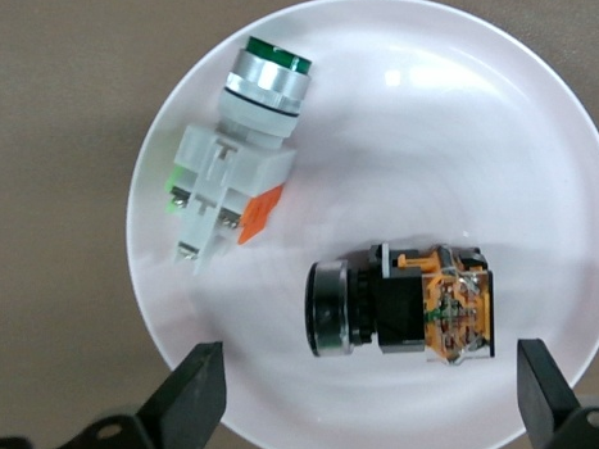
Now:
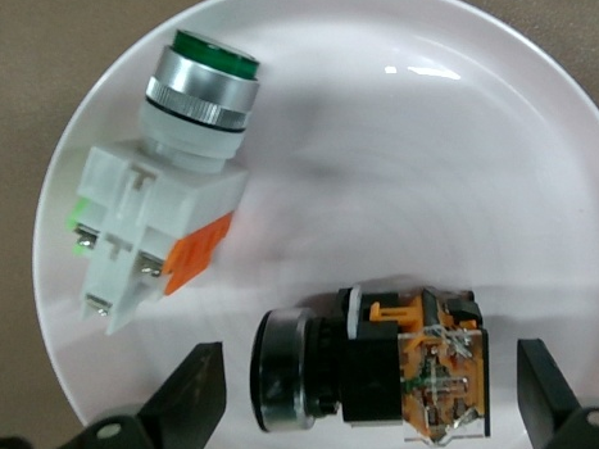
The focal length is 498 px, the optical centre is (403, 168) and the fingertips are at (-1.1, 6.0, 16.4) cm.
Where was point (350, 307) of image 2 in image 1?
[383, 255]
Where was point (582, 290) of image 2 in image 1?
[566, 247]
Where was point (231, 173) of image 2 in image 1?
[286, 150]
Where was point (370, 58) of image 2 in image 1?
[396, 59]
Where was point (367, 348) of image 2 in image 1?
[397, 286]
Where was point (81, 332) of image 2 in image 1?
[167, 278]
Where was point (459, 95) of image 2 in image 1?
[468, 88]
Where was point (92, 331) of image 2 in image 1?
[180, 274]
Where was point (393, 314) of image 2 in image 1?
[416, 263]
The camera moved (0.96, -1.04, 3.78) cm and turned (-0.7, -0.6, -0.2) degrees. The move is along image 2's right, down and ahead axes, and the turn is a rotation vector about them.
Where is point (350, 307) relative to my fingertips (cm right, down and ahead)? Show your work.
Match in image 1: (383, 255)
Lens distortion: small
Without the rotation = (383, 255) rotated by (0.7, 0.6, 0.2) degrees = (388, 249)
Parallax in y = 249 - 307 = -58 px
Pixels from centre = 249 - 168 = 81 px
Depth = (focal length * move down - pixels from centre * move ahead) / parallax = (498 * (-1.04) - 81 * 3.78) / (-58) = (-517.92 - 306.18) / (-58) = -824.1 / (-58) = 14.2 cm
Right of the camera = (x - centre x) * depth / focal length = (350 - 403) * 14.2 / 498 = -1.5 cm
Down from the camera = (y - centre y) * depth / focal length = (307 - 168) * 14.2 / 498 = 4.0 cm
From the fingertips = (right, down, depth) - fingertips = (-1.5, 4.0, 14.2) - (-1.1, 6.0, 16.4) = (-0.4, -2.0, -2.2) cm
Between the fingers? no
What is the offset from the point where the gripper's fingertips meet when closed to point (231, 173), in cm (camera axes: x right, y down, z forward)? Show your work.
Match in image 1: (286, 150)
Lens distortion: small
Without the rotation = (286, 150) rotated by (0.7, 0.6, 0.2) degrees = (292, 144)
Parallax in x = 292 - 231 = 61 px
Pixels from centre = 292 - 403 = -111 px
Depth = (focal length * move right - pixels from centre * move ahead) / parallax = (498 * 0.96 - (-111) * 3.78) / 61 = (478.08 - (-419.58)) / 61 = 897.66 / 61 = 14.7 cm
Right of the camera = (x - centre x) * depth / focal length = (231 - 403) * 14.7 / 498 = -5.1 cm
Down from the camera = (y - centre y) * depth / focal length = (173 - 168) * 14.7 / 498 = 0.1 cm
From the fingertips = (right, down, depth) - fingertips = (-5.1, 0.1, 14.7) - (-1.1, 6.0, 16.4) = (-4.0, -5.9, -1.7) cm
Between the fingers? no
